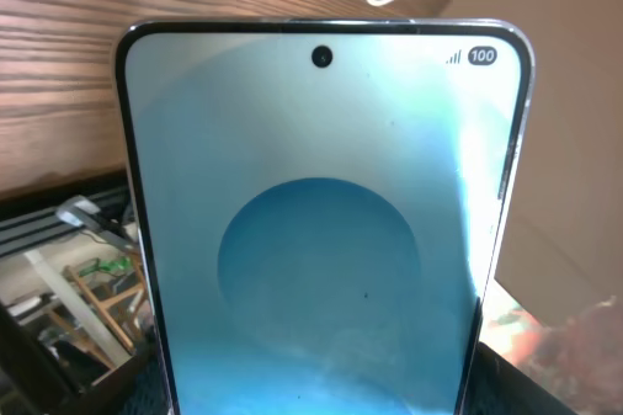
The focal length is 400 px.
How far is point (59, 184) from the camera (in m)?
0.341
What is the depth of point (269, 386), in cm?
9.2
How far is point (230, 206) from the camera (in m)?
0.076
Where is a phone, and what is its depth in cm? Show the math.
Pixel: (324, 133)
Endpoints: (140, 231), (499, 231)
Span in pixels = 499 - 140 = 359 px
Physical span ≈ 7.0 cm
Distance = focal length · physical span / span in pixels = 400 · 7.0 / 359 = 7.8 cm
